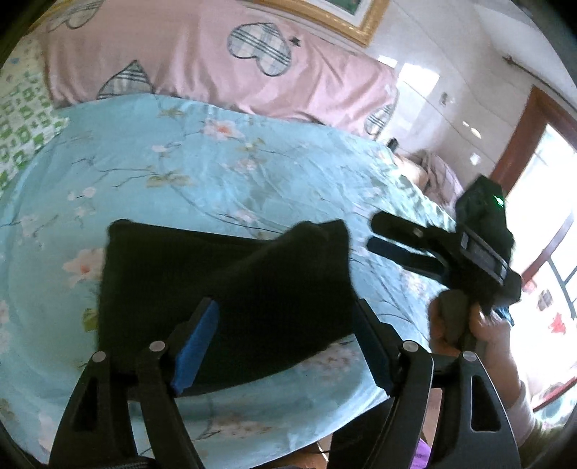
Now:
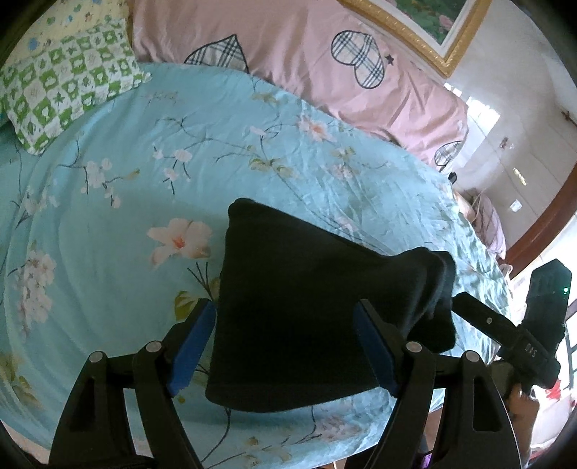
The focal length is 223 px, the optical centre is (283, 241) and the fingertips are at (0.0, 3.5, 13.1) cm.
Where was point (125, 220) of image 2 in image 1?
[49, 260]
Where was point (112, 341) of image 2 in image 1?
[47, 356]
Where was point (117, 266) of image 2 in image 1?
[45, 297]
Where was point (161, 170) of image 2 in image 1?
[73, 210]
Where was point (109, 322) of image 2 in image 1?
[43, 342]
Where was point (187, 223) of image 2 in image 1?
[91, 251]
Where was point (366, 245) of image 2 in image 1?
[265, 232]
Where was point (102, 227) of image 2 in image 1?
[34, 270]
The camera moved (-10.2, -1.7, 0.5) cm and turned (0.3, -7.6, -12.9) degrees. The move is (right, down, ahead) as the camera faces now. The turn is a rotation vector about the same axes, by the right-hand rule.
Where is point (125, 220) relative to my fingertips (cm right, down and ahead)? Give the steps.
Match in image 1: (49, 260)
Lens distortion: too large to triangulate
Depth by eye ≈ 18.6 cm
Right of the camera ≈ -16.3 cm
Down from the camera ≈ -2.2 cm
Offset = (right, down, depth) − fingertips = (-16.3, -2.2, 18.6) − (0.0, 3.5, 13.1) = (-16.3, -5.7, 5.5) cm
Between the fingers? no
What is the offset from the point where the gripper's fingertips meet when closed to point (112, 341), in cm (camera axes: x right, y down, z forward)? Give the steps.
Match in image 1: (47, 356)
Lens distortion: too large to triangulate
Depth by eye ≈ 11.8 cm
Right of the camera ≈ -13.0 cm
Down from the camera ≈ 7.5 cm
Offset = (right, down, depth) − fingertips = (-13.0, 7.5, 11.8) − (0.0, 3.5, 13.1) = (-13.0, 4.0, -1.3) cm
Between the fingers? no
